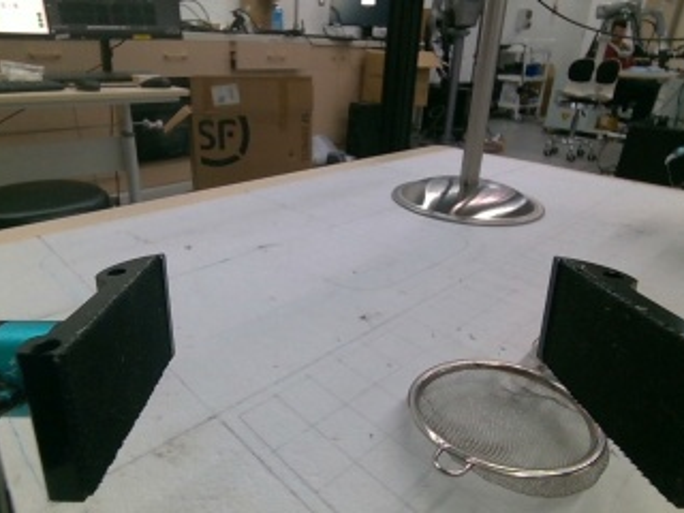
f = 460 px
* **the spot at column 257, row 50 vs the spot at column 281, row 148 closest:** The spot at column 281, row 148
* **the brown cardboard box near column 255, row 125 observed depth:** 75 inches
* **depth separation the spot at column 75, row 409 to the spot at column 319, row 415:** 5 inches
* **the spot at column 99, row 443 depth:** 3 inches
* **farthest of the spot at column 377, row 347 and the spot at column 635, row 351:** The spot at column 377, row 347
* **distance the brown cardboard box near column 255, row 125 to the spot at column 99, row 443:** 76 inches
